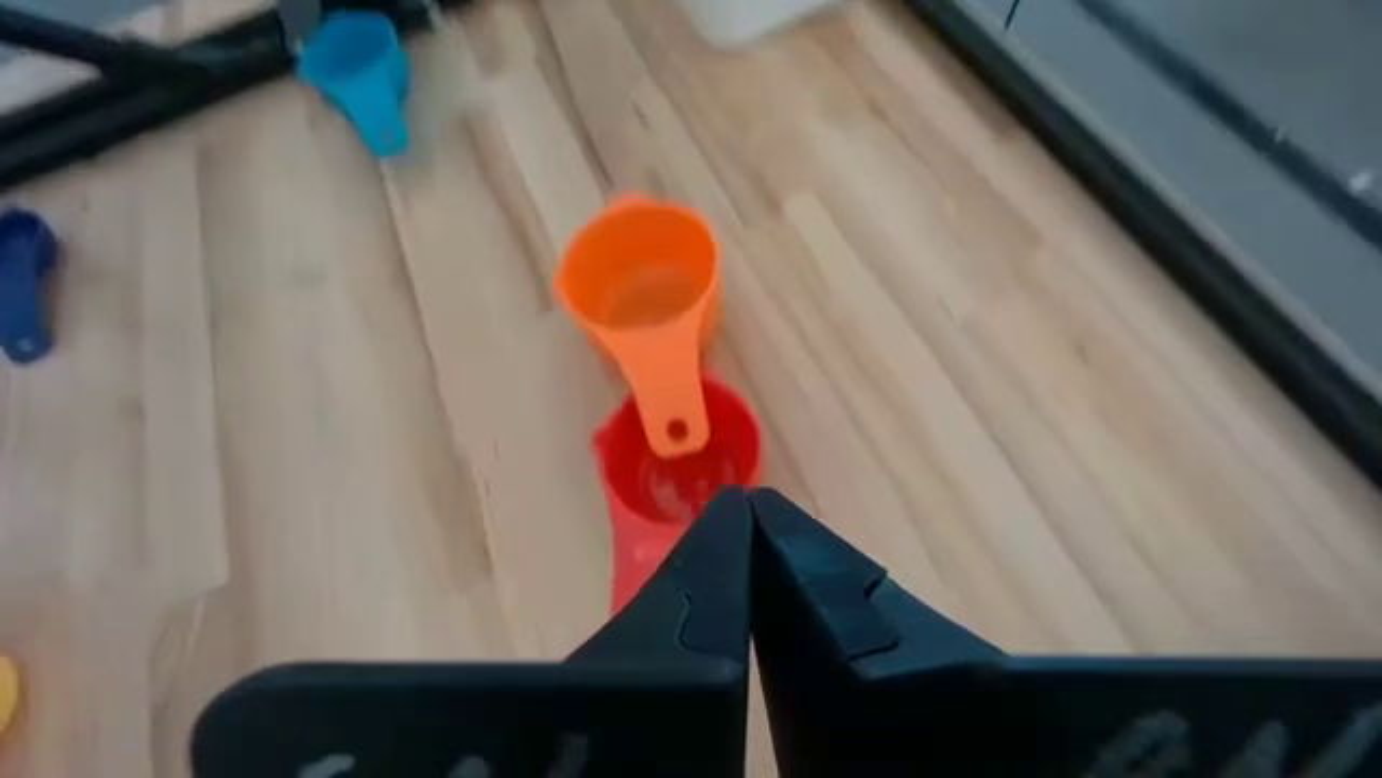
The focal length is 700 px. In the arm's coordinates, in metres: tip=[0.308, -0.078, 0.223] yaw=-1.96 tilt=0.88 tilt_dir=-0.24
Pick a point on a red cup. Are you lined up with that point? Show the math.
Red cup: at (674, 467)
Going straight down, the gripper lands at: (797, 689)
Offset right in the picture ~ -0.049 m
Offset up in the picture ~ 0.094 m
Picture right, in the arm's axes = (cos(yaw), sin(yaw)) = (cos(-1.96), sin(-1.96)) = (-0.379, -0.925)
Picture up, in the arm's axes = (-sin(yaw), cos(yaw)) = (0.925, -0.379)
Move = offset right * picture right + offset up * picture up = -0.049 * (-0.379, -0.925) + 0.094 * (0.925, -0.379) = (0.106, 0.010) m
Target = tip + move = (0.308, -0.078) + (0.106, 0.010) = (0.414, -0.068) m
Length of the move = sqrt(0.106**2 + 0.010**2) = 0.106 m
Lined up (within 0.02 m)? 0.106 >= 0.02, so no
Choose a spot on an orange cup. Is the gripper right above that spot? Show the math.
Orange cup: at (644, 273)
Going straight down, the gripper lands at: (797, 689)
Offset right in the picture ~ -0.072 m
Offset up in the picture ~ 0.223 m
Picture right, in the arm's axes = (cos(yaw), sin(yaw)) = (cos(-1.96), sin(-1.96)) = (-0.379, -0.925)
Picture up, in the arm's axes = (-sin(yaw), cos(yaw)) = (0.925, -0.379)
Move = offset right * picture right + offset up * picture up = -0.072 * (-0.379, -0.925) + 0.223 * (0.925, -0.379) = (0.234, -0.018) m
Target = tip + move = (0.308, -0.078) + (0.234, -0.018) = (0.542, -0.096) m
Length of the move = sqrt(0.234**2 + (-0.018)**2) = 0.235 m
Lined up (within 0.02 m)? 0.235 >= 0.02, so no
